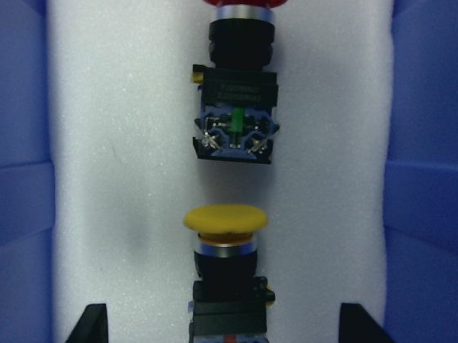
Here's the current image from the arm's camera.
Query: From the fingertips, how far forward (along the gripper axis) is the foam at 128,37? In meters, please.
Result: 0.042 m
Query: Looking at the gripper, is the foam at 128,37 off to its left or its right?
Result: left
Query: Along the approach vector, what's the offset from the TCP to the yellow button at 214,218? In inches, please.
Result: 0.6 in
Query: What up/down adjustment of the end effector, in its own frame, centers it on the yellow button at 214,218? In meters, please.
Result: up: 0.036 m
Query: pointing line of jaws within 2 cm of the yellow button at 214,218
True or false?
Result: false
